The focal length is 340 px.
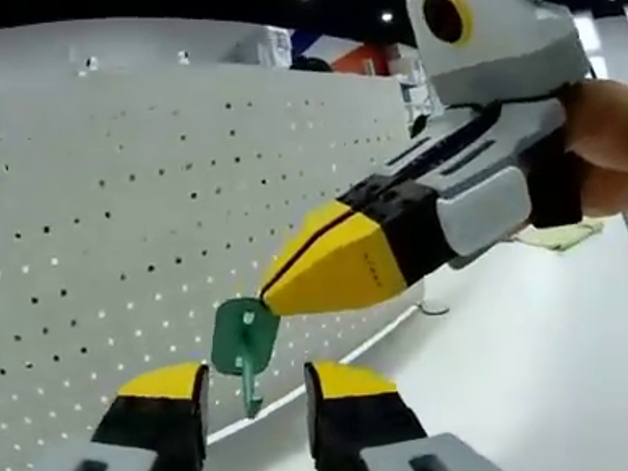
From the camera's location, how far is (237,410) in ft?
1.08

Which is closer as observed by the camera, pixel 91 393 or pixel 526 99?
pixel 526 99

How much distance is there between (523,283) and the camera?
0.55 meters

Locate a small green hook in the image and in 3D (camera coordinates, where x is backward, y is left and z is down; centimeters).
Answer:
(245,345), at (-12.9, 2.5, 4.3)

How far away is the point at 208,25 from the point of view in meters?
2.75

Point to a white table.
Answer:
[534, 374]

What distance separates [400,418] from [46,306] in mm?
256

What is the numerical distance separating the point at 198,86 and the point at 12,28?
9.528 feet

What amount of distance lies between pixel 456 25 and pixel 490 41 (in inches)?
0.67

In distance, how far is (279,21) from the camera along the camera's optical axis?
3.32 m

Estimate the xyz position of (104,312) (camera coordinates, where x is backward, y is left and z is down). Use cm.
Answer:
(-23.5, 16.5, 6.7)

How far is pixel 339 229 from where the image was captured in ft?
0.39

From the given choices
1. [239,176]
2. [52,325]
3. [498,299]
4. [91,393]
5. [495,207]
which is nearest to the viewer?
[495,207]

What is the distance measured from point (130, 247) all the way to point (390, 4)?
452.7cm

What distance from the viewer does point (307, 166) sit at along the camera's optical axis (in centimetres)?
37.1

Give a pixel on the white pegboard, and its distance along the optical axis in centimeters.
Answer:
(47, 275), 20.1 centimeters

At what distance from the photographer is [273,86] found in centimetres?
33.3

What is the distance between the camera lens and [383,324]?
1.639 feet

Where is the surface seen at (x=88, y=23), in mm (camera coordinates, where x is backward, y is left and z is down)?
(-1960, 1791, -1739)
